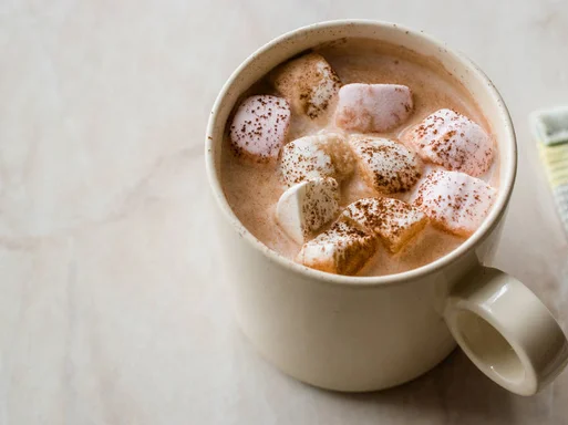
Q1. Tell me how wide the white ceramic mug is. In centimeters, please.
A1. 8.5

Q2. Looking at the hot chocolate, how wide is it in centimeters?
A2. 7.7

Q3. The mug rim less wide than 3 cm? (yes/no)
A3. No.

Q4. How far away from the viewer does the hot chocolate sit in centimeters?
A4. 35.9

